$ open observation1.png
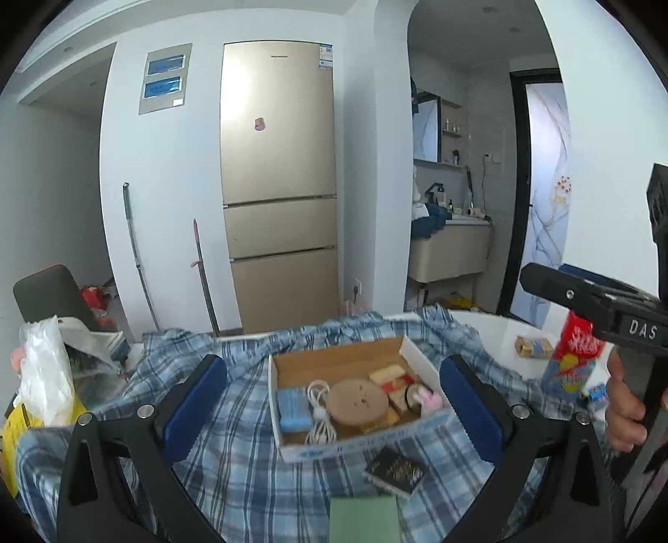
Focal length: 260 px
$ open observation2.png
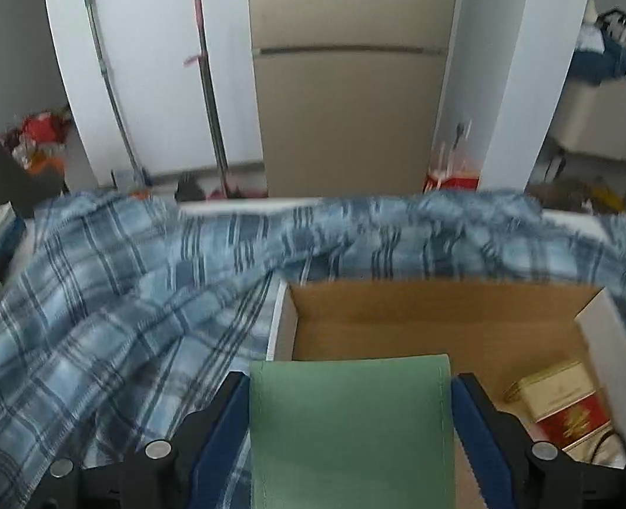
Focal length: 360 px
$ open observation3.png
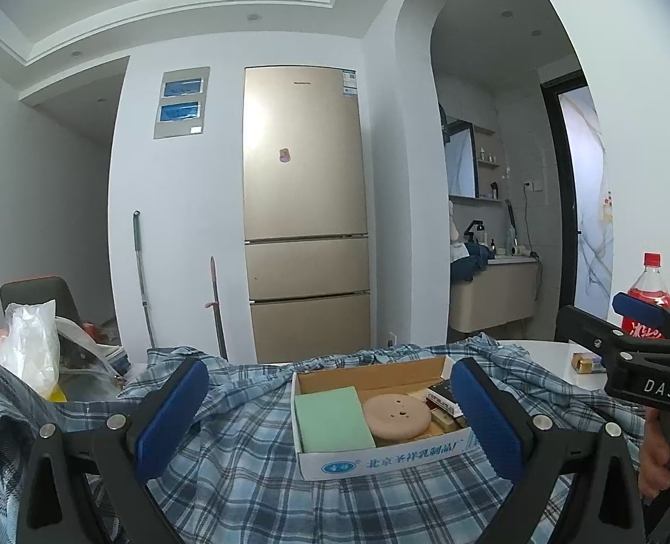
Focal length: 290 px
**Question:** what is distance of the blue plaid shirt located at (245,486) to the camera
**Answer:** 209 millimetres

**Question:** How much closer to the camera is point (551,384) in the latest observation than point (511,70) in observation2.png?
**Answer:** 632 millimetres

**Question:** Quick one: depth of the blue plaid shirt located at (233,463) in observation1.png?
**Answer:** 236 millimetres

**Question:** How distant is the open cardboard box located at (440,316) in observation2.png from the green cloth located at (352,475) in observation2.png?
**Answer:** 161 millimetres

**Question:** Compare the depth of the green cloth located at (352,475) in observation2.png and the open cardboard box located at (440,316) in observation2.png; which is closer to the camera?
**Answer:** the green cloth

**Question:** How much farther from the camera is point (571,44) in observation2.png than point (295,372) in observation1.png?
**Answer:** 398 millimetres

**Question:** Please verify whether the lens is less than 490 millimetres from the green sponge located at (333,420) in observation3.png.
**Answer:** yes

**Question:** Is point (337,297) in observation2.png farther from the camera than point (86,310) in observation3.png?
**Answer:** no

